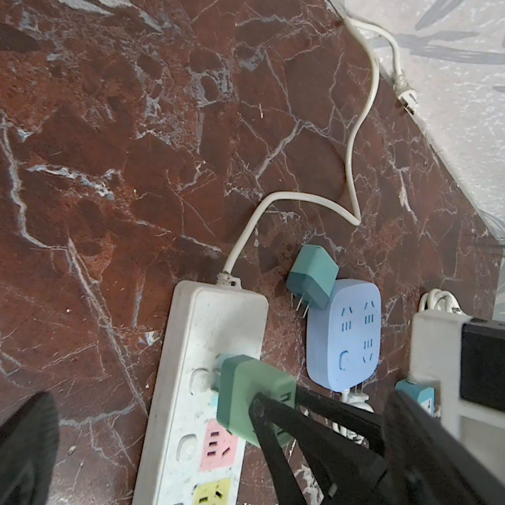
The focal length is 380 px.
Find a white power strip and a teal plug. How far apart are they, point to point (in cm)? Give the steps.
White power strip: at (190, 458), depth ≈ 26.6 cm
Teal plug: at (311, 279), depth ≈ 35.6 cm
Gap in the image plane ≈ 14.4 cm
Depth gap = 35.6 − 26.6 = 9.0 cm
Distance = √(gap in the image plane² + depth gap²) = √(14.4² + 9.0²) = 17.0 cm
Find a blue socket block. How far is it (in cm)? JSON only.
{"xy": [345, 321], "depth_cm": 38.4}
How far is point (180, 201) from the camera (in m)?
0.295
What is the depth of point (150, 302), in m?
0.278
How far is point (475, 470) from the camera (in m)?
0.067
